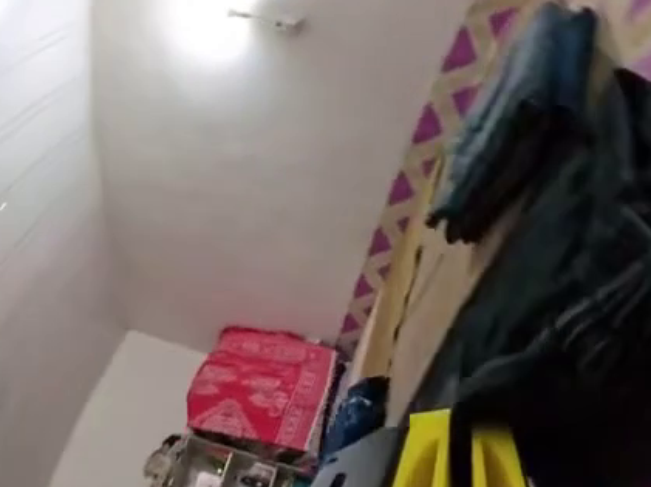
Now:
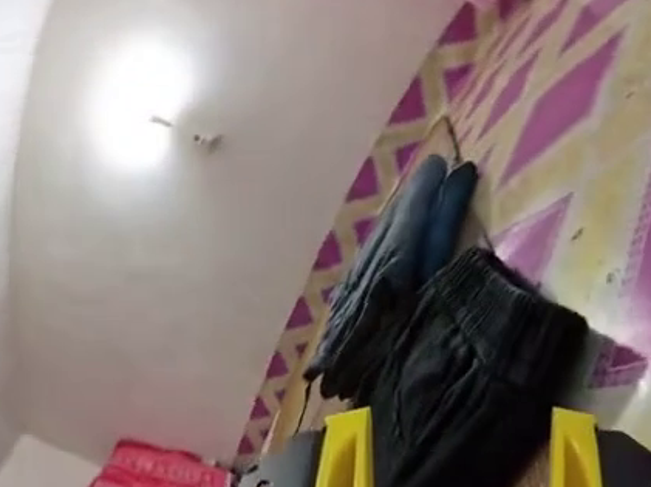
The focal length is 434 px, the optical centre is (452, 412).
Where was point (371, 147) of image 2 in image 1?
[464, 15]
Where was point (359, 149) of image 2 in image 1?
[452, 17]
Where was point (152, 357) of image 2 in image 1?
[253, 243]
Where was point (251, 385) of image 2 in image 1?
[354, 262]
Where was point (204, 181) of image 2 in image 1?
[292, 66]
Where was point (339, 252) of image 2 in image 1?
[438, 124]
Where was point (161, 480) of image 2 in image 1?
[268, 360]
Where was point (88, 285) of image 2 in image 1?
[183, 180]
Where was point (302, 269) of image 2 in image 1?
[400, 143]
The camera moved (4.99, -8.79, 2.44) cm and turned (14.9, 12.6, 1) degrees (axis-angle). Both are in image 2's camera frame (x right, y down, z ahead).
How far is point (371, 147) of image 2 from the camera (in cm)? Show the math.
Match in image 1: (464, 15)
Lens distortion: too large to triangulate
Depth ≈ 196.3 cm
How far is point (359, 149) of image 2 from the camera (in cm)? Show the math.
Match in image 1: (452, 17)
Lens distortion: too large to triangulate
Depth ≈ 195.6 cm
